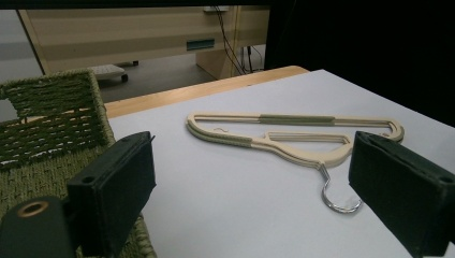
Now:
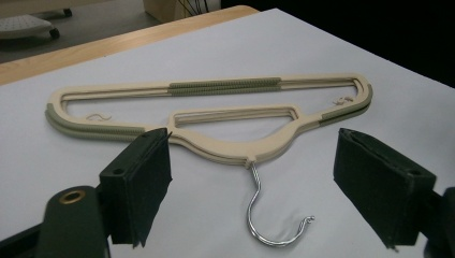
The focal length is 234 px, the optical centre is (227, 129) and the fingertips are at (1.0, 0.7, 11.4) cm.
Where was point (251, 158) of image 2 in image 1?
[322, 162]
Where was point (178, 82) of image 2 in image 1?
[266, 113]
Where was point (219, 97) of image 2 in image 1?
[292, 126]
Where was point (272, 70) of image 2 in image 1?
[326, 112]
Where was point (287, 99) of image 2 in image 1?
[340, 131]
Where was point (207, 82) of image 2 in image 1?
[284, 115]
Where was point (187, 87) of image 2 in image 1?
[271, 118]
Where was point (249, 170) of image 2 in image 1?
[319, 171]
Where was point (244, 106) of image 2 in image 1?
[311, 132]
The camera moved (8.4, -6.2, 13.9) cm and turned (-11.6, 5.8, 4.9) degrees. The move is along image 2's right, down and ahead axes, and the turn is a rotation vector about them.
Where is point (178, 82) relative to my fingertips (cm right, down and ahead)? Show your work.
In image 1: (266, 113)
Lens distortion: small
Without the rotation = (266, 113) rotated by (11.6, -5.8, -4.9) degrees = (239, 62)
Shift in x = 239 - 178 = 61 px
Pixels from centre = 239 - 227 = 12 px
Depth = (focal length * move right - pixels from centre * move ahead) / shift = (234 * 8.4 - 12 * 13.9) / 61 = (1965.6 - 166.8) / 61 = 1798.8 / 61 = 29.5 cm
Right of the camera = (x - centre x) * depth / focal length = (178 - 227) * 29.5 / 234 = -6.2 cm
Down from the camera = (y - centre y) * depth / focal length = (82 - 129) * 29.5 / 234 = -5.9 cm
From the fingertips = (right, down, depth) - fingertips = (-6.2, -5.9, 29.5) - (1.0, 0.7, 11.4) = (-7.2, -6.6, 18.1) cm
Between the fingers? no
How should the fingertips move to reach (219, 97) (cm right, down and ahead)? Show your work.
In image 1: (292, 126)
Lens distortion: small
Without the rotation = (292, 126) rotated by (11.6, -5.8, -4.9) degrees = (266, 74)
Shift in x = 266 - 219 = 47 px
Pixels from centre = 266 - 227 = 39 px
Depth = (focal length * move right - pixels from centre * move ahead) / shift = (234 * 8.4 - 39 * 13.9) / 47 = (1965.6 - 542.1) / 47 = 1423.5 / 47 = 30.3 cm
Right of the camera = (x - centre x) * depth / focal length = (219 - 227) * 30.3 / 234 = -1.0 cm
Down from the camera = (y - centre y) * depth / focal length = (97 - 129) * 30.3 / 234 = -4.1 cm
From the fingertips = (right, down, depth) - fingertips = (-1.0, -4.1, 30.3) - (1.0, 0.7, 11.4) = (-2.0, -4.8, 18.9) cm
Between the fingers? no
